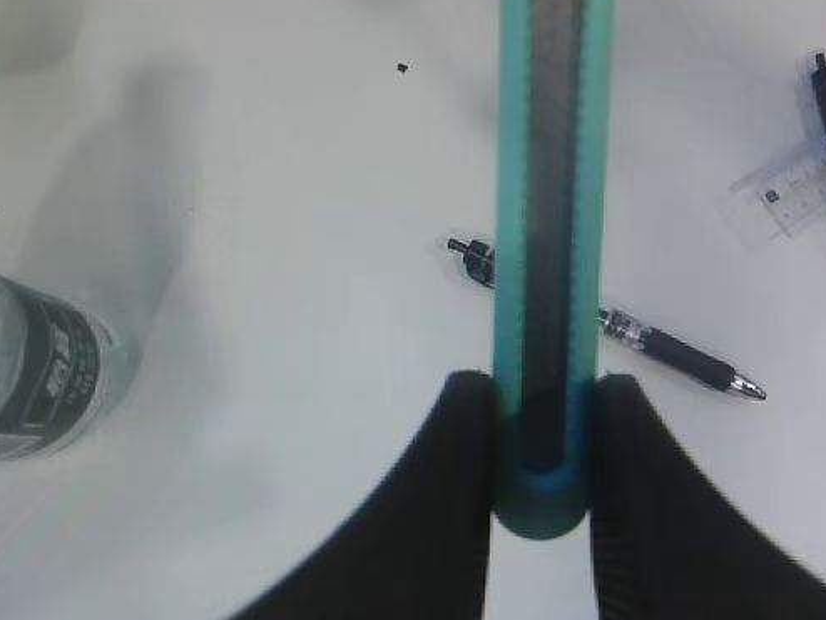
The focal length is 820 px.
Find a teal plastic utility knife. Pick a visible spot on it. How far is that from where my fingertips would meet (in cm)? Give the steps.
Where the fingertips would meet: at (543, 436), depth ≈ 12.0 cm
Teal plastic utility knife: at (559, 179), depth ≈ 10.6 cm
Forward = object depth - fingertip depth = 10.6 - 12.0 = -1.4 cm
Right of the fingertips ≈ 0.2 cm
Down from the fingertips ≈ -3.7 cm
Distance = √(forward² + right² + down²) = √((-1.4)² + 0.2² + (-3.7)²) = 4.0 cm
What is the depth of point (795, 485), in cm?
33.9
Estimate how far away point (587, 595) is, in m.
0.319
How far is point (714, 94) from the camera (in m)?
0.383
